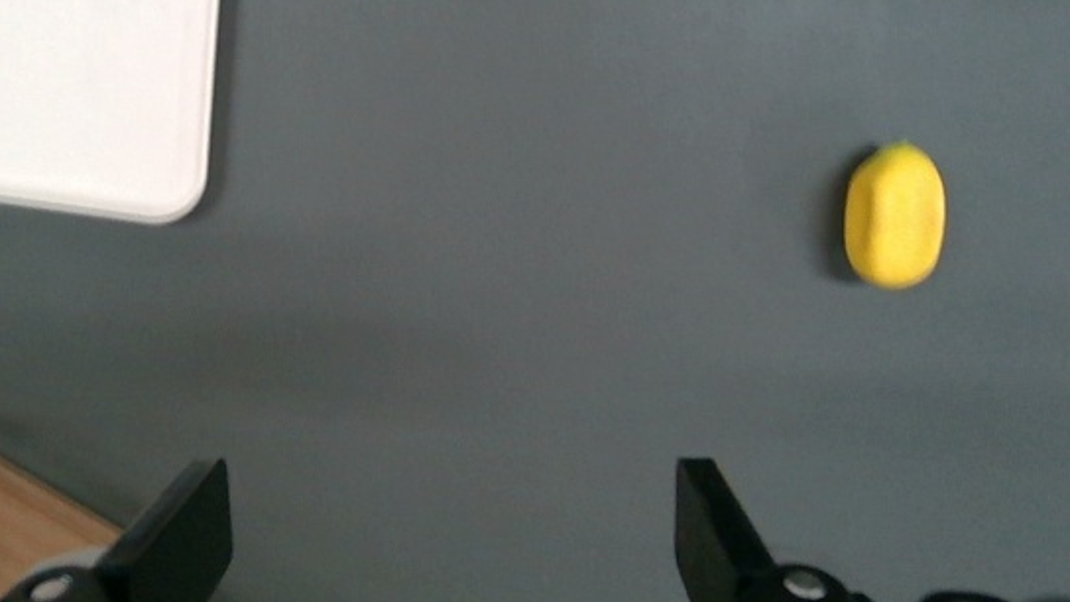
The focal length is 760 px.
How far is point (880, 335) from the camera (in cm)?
49.5
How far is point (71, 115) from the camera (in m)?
0.461
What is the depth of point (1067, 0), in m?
0.457
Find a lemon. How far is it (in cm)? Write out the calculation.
Pixel: (895, 203)
Opposite edges: (894, 144), (894, 288)
Span in the image = 288 - 144 = 144 px
True span ≈ 8.5 cm
Distance from the camera = focal length * true span / span in the image = 760 * 8.5 / 144 = 44.9 cm
